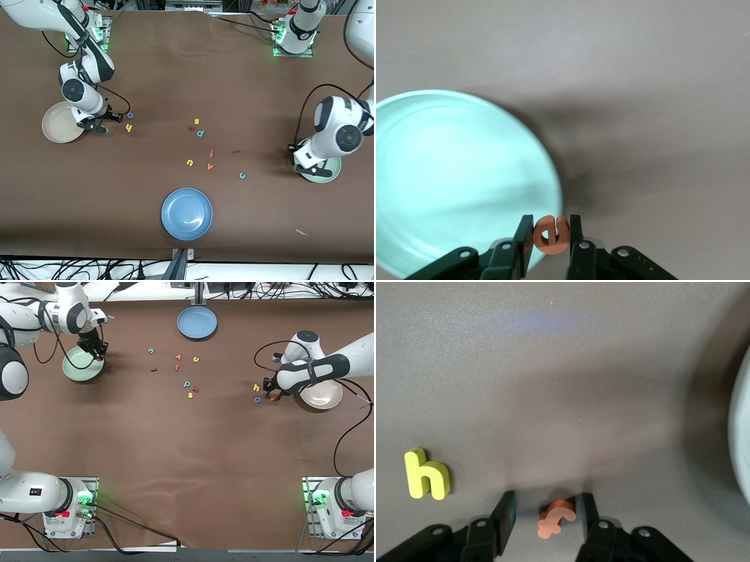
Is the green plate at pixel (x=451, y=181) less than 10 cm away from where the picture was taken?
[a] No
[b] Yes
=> a
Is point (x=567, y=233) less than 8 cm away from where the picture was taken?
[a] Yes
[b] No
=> b
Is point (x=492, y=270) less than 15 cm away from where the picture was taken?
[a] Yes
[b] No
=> a
